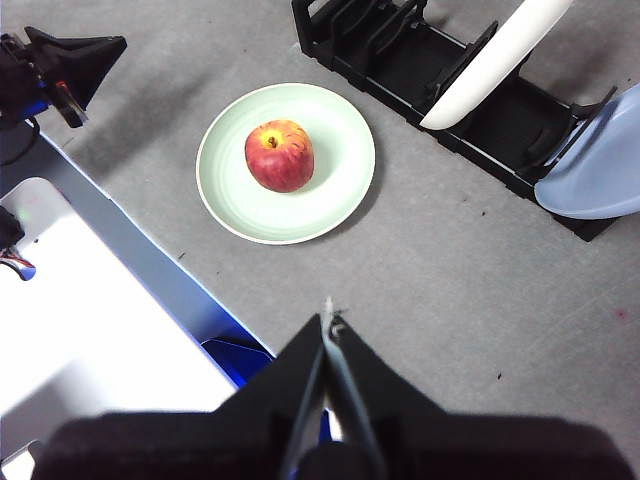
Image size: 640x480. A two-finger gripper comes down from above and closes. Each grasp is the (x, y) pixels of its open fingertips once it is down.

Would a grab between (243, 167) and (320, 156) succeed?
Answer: Yes

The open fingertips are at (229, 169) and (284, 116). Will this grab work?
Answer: No

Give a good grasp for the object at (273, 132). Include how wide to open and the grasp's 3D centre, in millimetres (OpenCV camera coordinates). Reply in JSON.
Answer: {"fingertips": [[241, 174], [320, 145]], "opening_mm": 90, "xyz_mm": [-50, -84, 480]}

